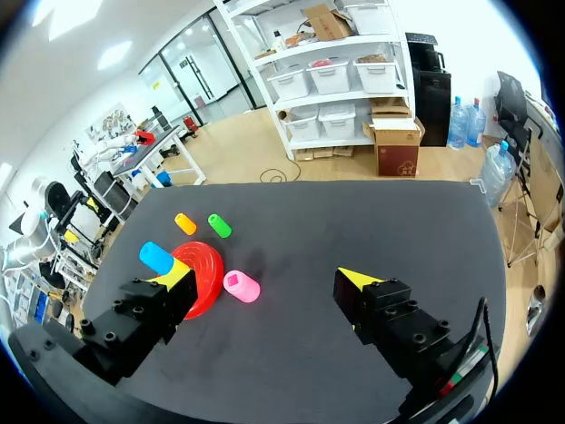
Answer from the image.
- Which of the pink cylinder at column 242, row 285 or the spot at pixel column 193, row 66 is the shorter distance from the camera?
[A] the spot at pixel column 193, row 66
[B] the pink cylinder at column 242, row 285
- [B]
- Which of the spot at pixel column 232, row 268 or the spot at pixel column 353, row 287 is the shorter distance from the camera?
[A] the spot at pixel column 232, row 268
[B] the spot at pixel column 353, row 287
- [B]
- Which of the spot at pixel column 173, row 121 or the spot at pixel column 356, row 74 is the shorter distance from the camera?
[A] the spot at pixel column 356, row 74
[B] the spot at pixel column 173, row 121
- [A]
- Which of the spot at pixel column 421, row 125 or the spot at pixel column 124, row 200 is the shorter distance from the camera?
[A] the spot at pixel column 124, row 200
[B] the spot at pixel column 421, row 125
- [B]
- What is the direct line distance between the spot at pixel column 232, row 268 and the pink cylinder at column 242, row 285?
[A] 6.5 cm
[B] 13.0 cm
[C] 9.2 cm
- [C]
